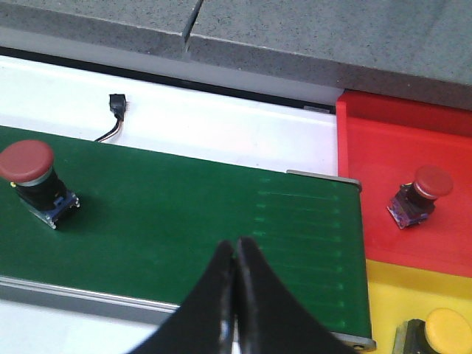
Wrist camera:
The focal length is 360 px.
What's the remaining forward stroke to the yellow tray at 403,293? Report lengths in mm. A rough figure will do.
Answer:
about 215 millimeters
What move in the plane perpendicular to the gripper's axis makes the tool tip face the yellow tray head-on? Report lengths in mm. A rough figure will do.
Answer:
172 millimeters to the right and 184 millimeters down
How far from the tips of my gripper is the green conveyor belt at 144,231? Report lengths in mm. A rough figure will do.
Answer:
about 226 millimeters
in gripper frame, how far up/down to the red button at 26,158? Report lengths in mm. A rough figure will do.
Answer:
20 millimeters down
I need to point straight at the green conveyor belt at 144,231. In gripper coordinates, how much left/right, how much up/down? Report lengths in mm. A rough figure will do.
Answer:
84 millimeters to the left and 96 millimeters down
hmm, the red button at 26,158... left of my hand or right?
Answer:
left
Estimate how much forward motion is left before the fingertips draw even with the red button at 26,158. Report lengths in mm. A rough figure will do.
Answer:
about 165 millimeters
